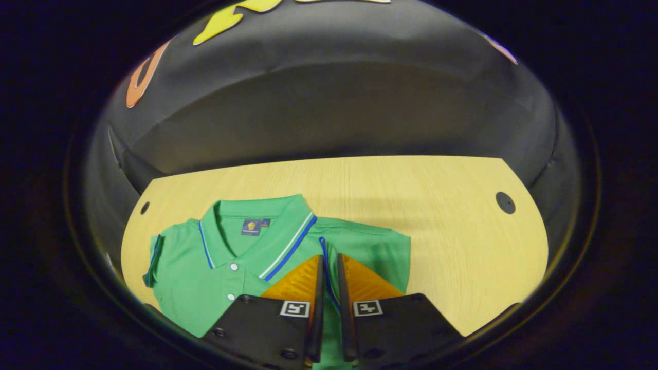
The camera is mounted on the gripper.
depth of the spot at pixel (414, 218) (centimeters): 18.3
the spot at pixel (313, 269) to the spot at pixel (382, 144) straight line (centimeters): 25.8
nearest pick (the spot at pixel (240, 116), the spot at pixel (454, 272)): spot at pixel (454, 272)
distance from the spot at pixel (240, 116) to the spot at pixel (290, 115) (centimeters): 9.2
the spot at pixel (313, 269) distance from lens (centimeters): 11.6
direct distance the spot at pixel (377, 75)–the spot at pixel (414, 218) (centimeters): 22.6
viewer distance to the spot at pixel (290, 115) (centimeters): 23.5
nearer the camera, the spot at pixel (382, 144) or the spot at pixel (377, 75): spot at pixel (377, 75)
